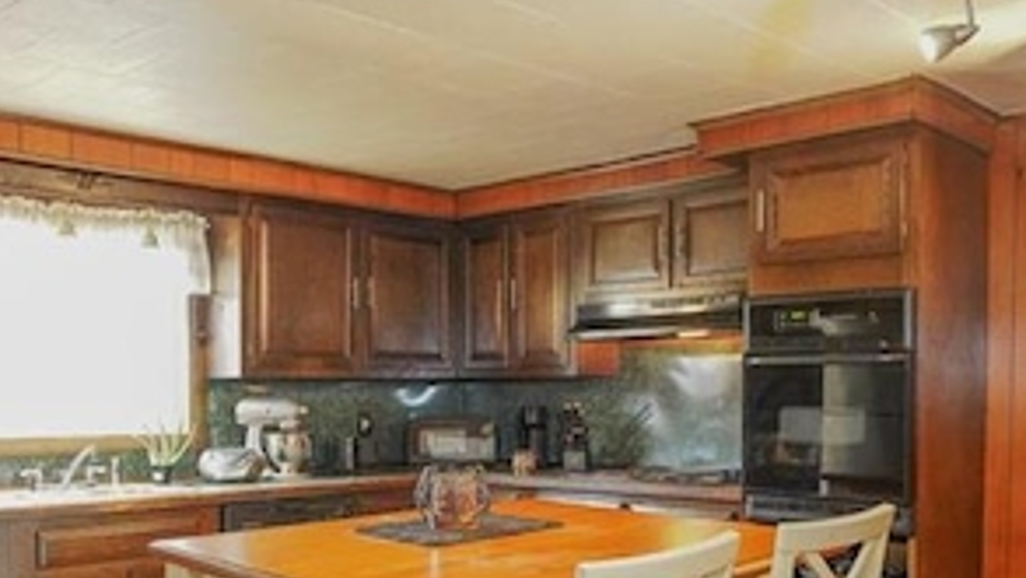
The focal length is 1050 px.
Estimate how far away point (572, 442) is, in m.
5.21
